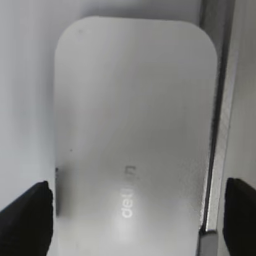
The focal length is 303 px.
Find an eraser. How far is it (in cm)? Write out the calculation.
Pixel: (133, 123)
Opposite edges: (56, 156), (207, 156)
Span in pixels = 207 - 56 = 151 px
Actual span: about 6.1 cm
Depth = focal length * actual span / span in pixels = 303 * 6.1 / 151 = 12.2 cm
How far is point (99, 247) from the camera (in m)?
0.134
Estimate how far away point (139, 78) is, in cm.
11.7
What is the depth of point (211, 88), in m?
0.117
